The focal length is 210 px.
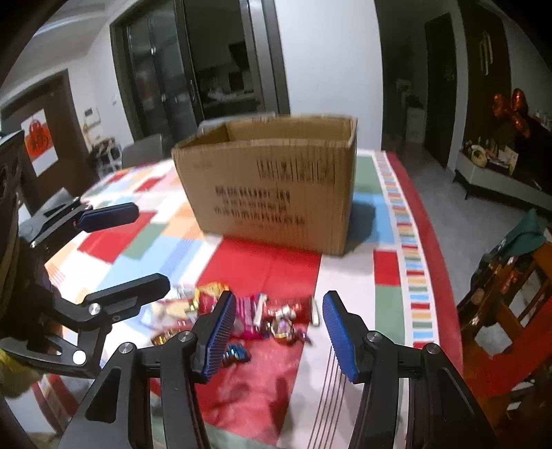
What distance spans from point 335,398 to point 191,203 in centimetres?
31.3

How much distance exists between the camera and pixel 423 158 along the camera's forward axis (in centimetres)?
224.1

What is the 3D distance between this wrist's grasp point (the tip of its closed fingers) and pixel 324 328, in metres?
0.11

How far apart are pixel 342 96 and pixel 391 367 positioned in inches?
54.77

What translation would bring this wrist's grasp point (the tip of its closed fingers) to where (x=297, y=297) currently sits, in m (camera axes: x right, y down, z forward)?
(0.020, 0.032, 0.111)

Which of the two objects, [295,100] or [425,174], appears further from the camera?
[425,174]

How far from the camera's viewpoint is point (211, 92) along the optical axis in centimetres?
299.1

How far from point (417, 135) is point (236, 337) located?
3641 mm

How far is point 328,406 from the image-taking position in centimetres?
14.4

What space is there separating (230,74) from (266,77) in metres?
2.56

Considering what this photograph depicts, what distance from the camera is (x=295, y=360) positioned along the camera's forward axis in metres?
0.18

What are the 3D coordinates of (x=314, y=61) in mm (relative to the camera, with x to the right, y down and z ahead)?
(211, -1050, 935)

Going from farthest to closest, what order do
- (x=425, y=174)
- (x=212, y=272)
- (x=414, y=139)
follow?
(x=414, y=139), (x=425, y=174), (x=212, y=272)

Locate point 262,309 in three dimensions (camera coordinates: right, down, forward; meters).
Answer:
(-0.018, 0.076, 0.217)

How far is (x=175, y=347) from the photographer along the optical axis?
0.07 meters

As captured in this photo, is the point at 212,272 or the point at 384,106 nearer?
the point at 212,272

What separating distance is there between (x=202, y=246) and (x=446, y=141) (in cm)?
292.4

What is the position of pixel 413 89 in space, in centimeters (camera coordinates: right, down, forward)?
(213.3, -235.0, 223.8)

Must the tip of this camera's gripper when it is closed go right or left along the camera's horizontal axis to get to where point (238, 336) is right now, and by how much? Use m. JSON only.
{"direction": "left", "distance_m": 0.043}

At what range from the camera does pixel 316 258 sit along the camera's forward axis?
11.07 inches

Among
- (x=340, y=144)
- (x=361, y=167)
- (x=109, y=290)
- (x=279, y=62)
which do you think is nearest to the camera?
(x=109, y=290)

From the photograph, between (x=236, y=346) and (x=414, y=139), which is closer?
(x=236, y=346)

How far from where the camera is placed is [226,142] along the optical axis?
36.1 centimetres

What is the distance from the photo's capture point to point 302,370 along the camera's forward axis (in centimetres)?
17.5

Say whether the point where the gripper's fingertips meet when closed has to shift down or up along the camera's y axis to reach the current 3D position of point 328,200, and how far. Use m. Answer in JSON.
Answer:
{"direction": "up", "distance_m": 0.075}

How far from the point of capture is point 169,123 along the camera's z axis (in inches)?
60.76

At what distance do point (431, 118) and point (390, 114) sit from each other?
2.287ft
